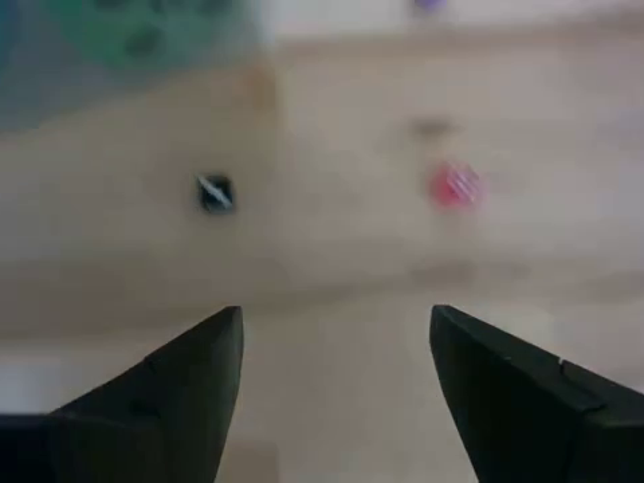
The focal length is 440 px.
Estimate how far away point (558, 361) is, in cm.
7.5
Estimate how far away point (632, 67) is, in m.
0.21
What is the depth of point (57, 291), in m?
0.19
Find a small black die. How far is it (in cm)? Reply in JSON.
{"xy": [213, 183], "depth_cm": 19.3}
